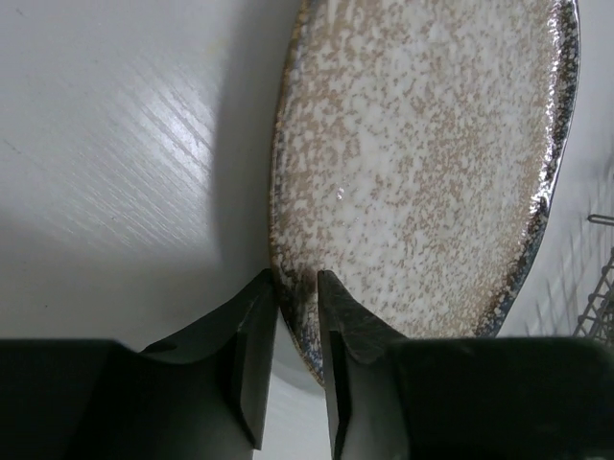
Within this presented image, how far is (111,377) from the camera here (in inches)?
1.30

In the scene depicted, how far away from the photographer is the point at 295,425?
0.180 meters

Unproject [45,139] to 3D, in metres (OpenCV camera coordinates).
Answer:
(-0.065, -0.024, 0.092)

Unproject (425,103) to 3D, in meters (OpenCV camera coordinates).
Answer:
(0.055, -0.063, 0.177)

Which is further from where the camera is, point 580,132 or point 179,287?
point 580,132

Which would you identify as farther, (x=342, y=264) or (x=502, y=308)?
(x=502, y=308)

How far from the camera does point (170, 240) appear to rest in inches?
4.66

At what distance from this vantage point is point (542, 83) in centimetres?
25.3

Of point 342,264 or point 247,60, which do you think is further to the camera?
point 342,264

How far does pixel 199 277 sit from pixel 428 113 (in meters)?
0.131

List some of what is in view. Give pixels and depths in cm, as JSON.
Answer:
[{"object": "table", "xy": [115, 145], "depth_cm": 10.2}, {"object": "speckled plate", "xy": [421, 172], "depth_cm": 19.0}]

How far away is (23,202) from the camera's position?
9.2 centimetres

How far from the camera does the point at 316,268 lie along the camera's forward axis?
0.156 metres

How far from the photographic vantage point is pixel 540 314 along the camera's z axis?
41.7cm

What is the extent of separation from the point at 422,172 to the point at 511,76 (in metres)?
0.098

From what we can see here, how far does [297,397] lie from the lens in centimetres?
17.7

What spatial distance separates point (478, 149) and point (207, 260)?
0.173 meters

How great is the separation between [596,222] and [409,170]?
41.1cm
